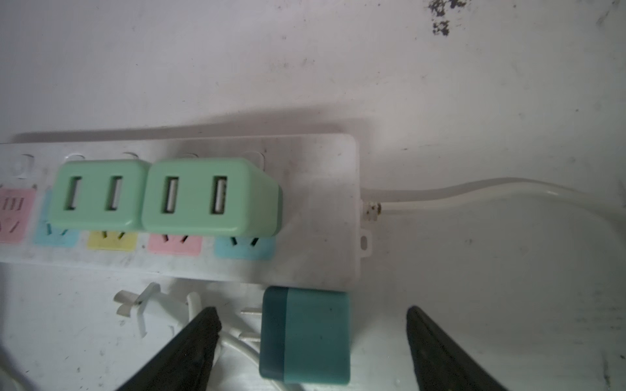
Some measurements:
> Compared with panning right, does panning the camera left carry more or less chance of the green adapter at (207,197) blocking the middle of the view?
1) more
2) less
1) more
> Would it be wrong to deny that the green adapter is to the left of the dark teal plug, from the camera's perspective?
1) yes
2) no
1) yes
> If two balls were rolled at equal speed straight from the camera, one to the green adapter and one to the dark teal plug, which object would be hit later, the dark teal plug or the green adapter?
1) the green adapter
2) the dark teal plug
2) the dark teal plug
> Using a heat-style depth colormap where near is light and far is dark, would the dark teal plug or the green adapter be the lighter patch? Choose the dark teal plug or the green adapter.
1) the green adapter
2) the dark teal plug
1) the green adapter
